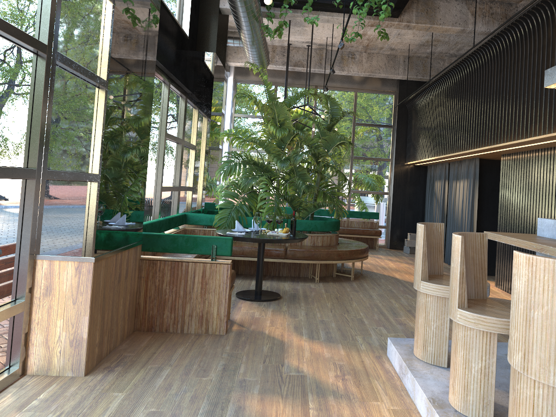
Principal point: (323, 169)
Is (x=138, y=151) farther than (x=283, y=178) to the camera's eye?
No

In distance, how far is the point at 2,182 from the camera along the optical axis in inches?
113

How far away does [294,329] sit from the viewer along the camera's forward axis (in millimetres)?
4514

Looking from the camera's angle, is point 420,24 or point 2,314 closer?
point 2,314

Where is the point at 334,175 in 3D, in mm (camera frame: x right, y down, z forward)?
(185, 98, 8302)

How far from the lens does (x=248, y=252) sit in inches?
260

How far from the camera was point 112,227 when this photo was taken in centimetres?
350

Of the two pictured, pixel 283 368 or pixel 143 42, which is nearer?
pixel 283 368

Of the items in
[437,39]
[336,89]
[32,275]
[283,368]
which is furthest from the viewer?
[336,89]

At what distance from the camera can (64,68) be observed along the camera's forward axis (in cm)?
323

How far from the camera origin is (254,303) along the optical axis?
17.7 feet

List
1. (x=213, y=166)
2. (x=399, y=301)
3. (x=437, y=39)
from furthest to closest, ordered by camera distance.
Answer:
(x=437, y=39) > (x=213, y=166) > (x=399, y=301)

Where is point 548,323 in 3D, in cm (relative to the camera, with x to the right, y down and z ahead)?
(87, 59, 186)

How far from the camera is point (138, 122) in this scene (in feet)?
12.9

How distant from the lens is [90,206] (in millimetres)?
3205

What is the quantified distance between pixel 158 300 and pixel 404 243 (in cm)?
800

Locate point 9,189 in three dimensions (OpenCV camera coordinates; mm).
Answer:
(-1918, 118, 2940)

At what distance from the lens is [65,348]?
124 inches

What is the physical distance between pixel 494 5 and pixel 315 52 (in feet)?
14.1

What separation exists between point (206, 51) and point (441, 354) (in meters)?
5.61

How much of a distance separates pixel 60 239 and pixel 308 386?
1.92m

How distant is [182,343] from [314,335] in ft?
3.80

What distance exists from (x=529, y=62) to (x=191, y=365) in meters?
4.84
